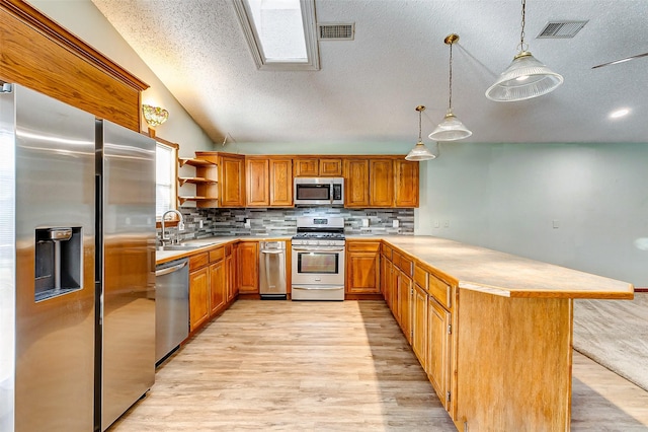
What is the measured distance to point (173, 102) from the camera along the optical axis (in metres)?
3.62

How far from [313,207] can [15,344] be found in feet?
12.5

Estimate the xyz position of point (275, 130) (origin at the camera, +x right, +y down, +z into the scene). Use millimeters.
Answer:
(-735, -1308, 4406)

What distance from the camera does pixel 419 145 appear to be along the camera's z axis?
124 inches

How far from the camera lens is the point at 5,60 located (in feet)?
4.16

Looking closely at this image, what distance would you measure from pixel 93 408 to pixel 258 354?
1.24 metres

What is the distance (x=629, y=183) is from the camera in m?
4.61

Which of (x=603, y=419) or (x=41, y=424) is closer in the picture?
(x=41, y=424)

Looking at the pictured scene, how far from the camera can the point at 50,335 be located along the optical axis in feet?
4.23

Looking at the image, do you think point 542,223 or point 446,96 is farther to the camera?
point 542,223

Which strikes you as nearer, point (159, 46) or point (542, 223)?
point (159, 46)

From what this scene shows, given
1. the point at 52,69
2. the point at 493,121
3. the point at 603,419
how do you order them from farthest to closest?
the point at 493,121
the point at 603,419
the point at 52,69

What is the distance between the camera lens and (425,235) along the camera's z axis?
464 centimetres

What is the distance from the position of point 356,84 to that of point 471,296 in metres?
2.64

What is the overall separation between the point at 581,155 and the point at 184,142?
6.07 metres

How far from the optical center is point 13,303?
115cm

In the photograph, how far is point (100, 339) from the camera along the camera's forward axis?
1.59m

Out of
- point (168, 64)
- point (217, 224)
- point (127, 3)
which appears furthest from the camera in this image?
point (217, 224)

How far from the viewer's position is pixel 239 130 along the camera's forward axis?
4422mm

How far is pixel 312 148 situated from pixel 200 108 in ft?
5.81

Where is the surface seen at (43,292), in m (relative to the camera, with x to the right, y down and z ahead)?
(-1.29, 0.35, 1.32)

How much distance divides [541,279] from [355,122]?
3185 mm

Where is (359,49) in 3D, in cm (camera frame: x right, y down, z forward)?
(35, -161, 279)
